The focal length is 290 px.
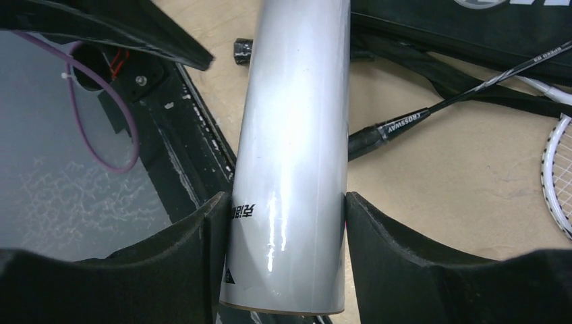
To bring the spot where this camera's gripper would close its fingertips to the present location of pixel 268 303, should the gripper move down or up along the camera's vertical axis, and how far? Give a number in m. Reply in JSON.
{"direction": "down", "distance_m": 0.038}

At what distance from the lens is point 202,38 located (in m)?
0.37

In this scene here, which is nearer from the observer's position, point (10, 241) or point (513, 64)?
point (513, 64)

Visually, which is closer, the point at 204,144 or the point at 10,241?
the point at 204,144

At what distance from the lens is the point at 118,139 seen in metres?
0.41

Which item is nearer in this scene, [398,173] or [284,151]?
[284,151]

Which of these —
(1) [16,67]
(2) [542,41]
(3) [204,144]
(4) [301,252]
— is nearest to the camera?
(4) [301,252]

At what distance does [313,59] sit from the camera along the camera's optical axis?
149mm

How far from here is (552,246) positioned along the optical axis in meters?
0.27

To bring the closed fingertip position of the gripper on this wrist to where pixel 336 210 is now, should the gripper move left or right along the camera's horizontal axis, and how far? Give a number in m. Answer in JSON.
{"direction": "right", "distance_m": 0.022}

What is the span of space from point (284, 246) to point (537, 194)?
276 millimetres

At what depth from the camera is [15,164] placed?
1.557 feet

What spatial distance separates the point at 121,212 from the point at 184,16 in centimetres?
28.0

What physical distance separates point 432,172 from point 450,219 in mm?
50

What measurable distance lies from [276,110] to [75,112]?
1.407 ft

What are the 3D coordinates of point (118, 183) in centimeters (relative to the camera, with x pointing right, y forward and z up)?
(-24.5, 41.1, -2.3)

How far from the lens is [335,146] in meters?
0.14

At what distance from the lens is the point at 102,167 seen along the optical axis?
0.42m

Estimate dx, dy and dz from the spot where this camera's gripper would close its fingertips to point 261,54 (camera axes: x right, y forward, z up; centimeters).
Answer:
(-1.5, 0.8, 7.6)

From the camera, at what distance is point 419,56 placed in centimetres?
27.7

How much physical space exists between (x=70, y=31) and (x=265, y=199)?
0.425 ft

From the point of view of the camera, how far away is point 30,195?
0.47m

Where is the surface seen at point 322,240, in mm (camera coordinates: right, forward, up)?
(13, 124, -31)

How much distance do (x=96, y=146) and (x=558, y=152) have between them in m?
0.55

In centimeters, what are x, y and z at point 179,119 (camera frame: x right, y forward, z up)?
(-14.6, 38.1, 6.1)

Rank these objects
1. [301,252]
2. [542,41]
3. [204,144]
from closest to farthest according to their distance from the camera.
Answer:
[301,252] < [542,41] < [204,144]

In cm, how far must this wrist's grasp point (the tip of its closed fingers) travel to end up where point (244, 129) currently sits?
4.1
